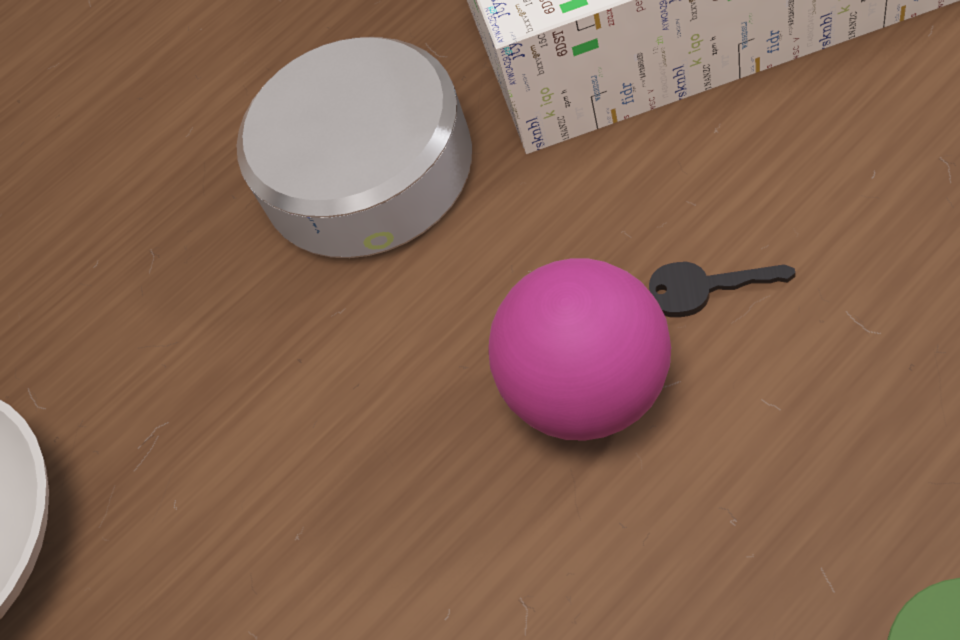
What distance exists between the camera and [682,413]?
14.76 inches

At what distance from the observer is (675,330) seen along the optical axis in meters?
0.39

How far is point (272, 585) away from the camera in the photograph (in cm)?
37.5

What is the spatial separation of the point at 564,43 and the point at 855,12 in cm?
11.3

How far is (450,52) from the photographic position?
48.0 cm

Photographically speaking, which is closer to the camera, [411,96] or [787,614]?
[787,614]

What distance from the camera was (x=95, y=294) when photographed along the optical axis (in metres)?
0.45

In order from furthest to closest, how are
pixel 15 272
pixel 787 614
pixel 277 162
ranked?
pixel 15 272 > pixel 277 162 > pixel 787 614

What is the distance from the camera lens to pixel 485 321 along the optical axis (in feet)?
1.34

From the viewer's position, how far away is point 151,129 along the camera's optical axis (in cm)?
49.5

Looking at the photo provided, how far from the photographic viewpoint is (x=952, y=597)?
21.6 cm

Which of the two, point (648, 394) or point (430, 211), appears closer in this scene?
point (648, 394)

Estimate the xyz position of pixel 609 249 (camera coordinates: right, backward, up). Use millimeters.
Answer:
(46, -414, 25)

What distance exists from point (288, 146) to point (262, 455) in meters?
0.11

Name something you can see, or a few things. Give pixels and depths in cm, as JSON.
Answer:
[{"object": "ball", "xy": [579, 349], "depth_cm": 33.4}, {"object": "key", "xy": [697, 286], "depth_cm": 39.4}]

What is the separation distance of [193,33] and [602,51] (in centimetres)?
20.8

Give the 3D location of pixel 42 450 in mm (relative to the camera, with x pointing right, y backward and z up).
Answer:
(-159, -422, -47)

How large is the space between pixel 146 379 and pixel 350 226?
0.10 meters
